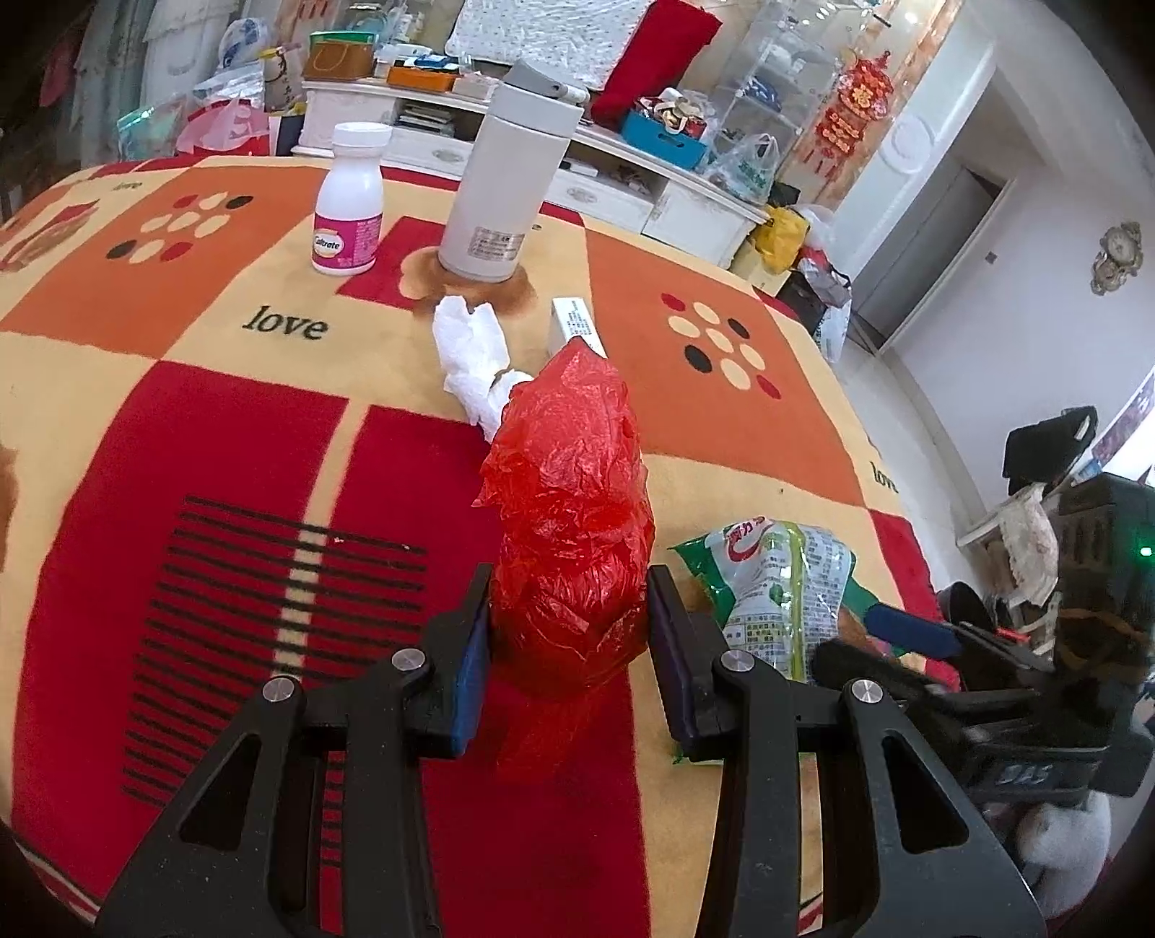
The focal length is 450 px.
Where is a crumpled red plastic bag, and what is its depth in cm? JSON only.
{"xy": [571, 520], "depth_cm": 9.4}
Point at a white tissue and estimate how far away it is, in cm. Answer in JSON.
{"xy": [473, 354], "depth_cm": 20.8}
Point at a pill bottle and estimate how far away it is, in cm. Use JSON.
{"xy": [351, 203], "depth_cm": 22.4}
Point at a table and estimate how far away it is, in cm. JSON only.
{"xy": [217, 448], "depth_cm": 15.7}
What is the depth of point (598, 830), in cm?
12.6
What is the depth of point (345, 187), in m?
0.216
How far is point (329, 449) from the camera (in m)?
0.183
